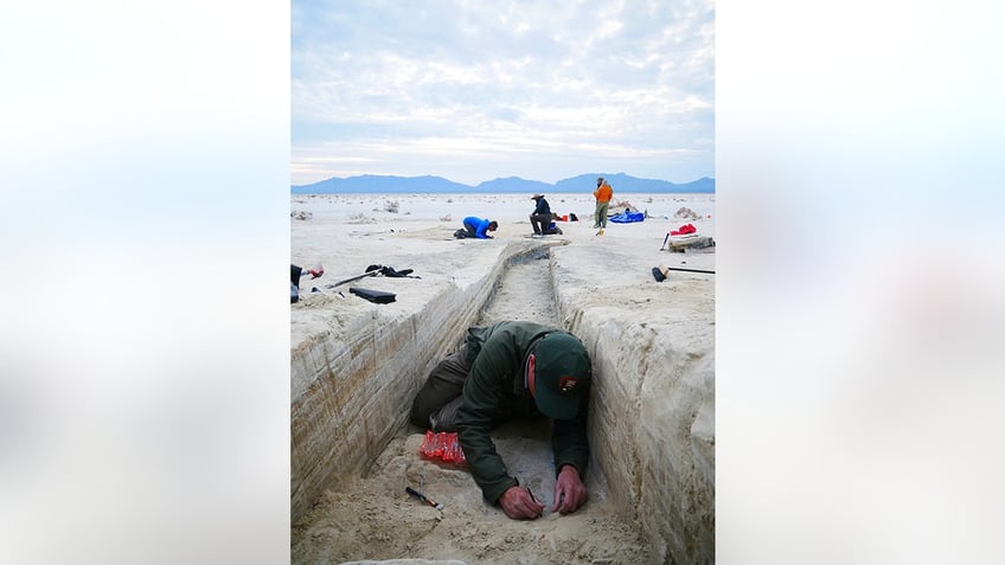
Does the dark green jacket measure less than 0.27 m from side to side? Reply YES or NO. NO
